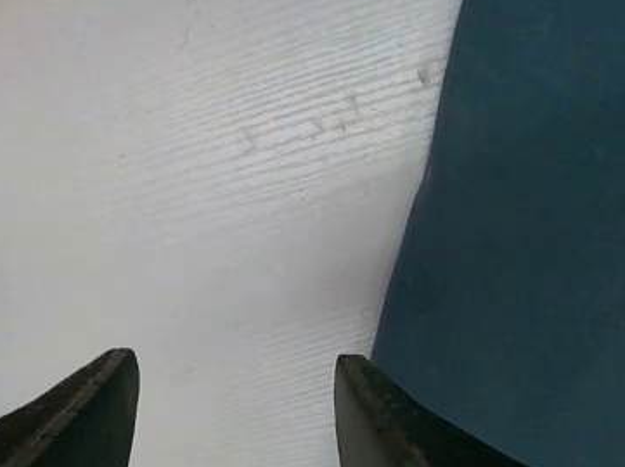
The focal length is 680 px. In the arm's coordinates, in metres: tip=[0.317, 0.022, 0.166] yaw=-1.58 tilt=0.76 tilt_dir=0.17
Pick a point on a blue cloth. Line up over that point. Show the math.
Blue cloth: pixel (603, 301)
Spot straight below the gripper: (306, 278)
Gap right in the image ≈ 0.121 m
Gap up in the image ≈ -0.006 m
Image right, in the arm's axes = (cos(yaw), sin(yaw)) = (cos(-1.58), sin(-1.58)) = (-0.009, -1.000)
Image up, in the arm's axes = (-sin(yaw), cos(yaw)) = (1.000, -0.009)
Move = gap right · image right + gap up · image up = 0.121 · (-0.009, -1.000) + (-0.006) · (1.000, -0.009) = (-0.007, -0.121) m
Goal = tip + move = (0.317, 0.022) + (-0.007, -0.121) = (0.310, -0.099) m
Length of the move = √((-0.007)² + (-0.121)²) = 0.121 m
Already lined up (within 0.02 m)? 0.121 ≥ 0.02, so no
